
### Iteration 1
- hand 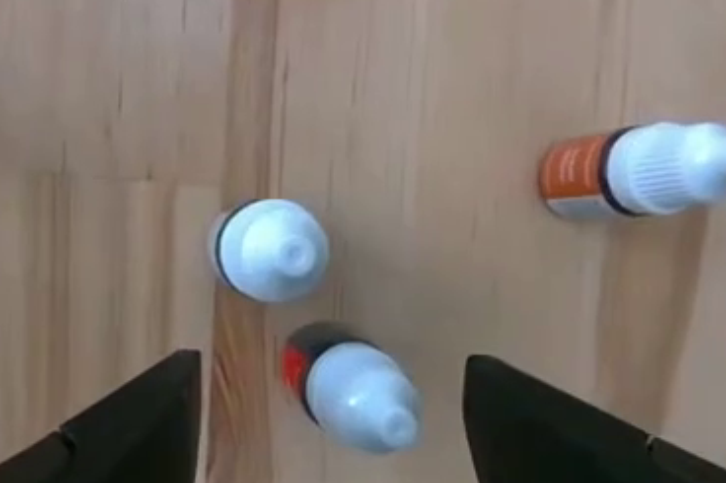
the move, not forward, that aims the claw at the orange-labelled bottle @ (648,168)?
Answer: Right 2.3 in; up 1.3 in

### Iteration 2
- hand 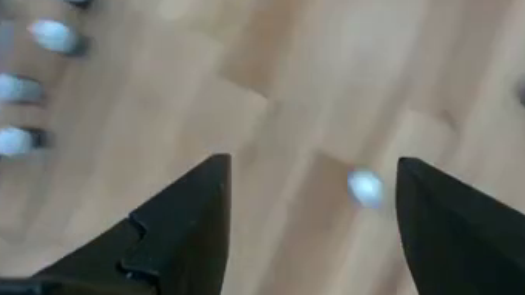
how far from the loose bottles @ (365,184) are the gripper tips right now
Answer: 7.5 in

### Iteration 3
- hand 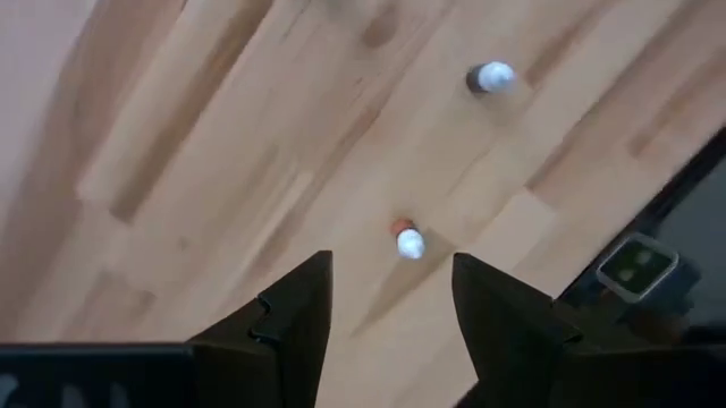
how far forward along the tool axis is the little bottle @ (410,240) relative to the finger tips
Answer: 5.1 in
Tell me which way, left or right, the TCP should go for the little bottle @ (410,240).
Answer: Right
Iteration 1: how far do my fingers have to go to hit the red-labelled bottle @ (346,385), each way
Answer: Left 0.0 in; up 0.1 in; back 0.1 in
